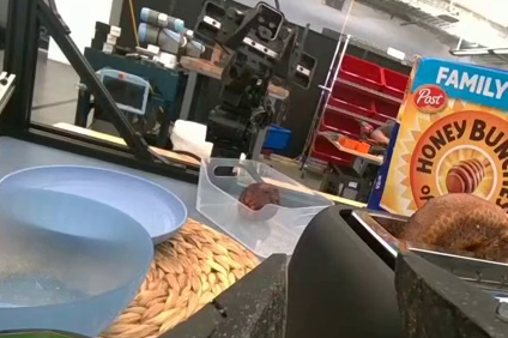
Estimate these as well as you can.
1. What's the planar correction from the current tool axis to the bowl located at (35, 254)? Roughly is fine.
10 inches to the left, then 4 inches down
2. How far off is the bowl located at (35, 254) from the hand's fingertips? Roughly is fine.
approximately 13 inches
